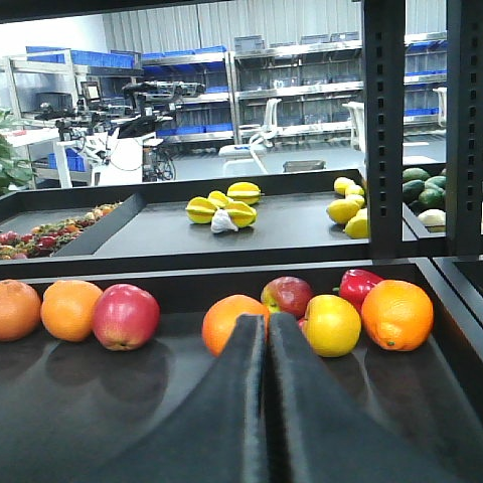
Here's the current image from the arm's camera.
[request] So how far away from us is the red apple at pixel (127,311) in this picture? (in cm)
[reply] Close to 71.3 cm.
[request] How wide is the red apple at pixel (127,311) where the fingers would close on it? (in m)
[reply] Approximately 0.094 m.
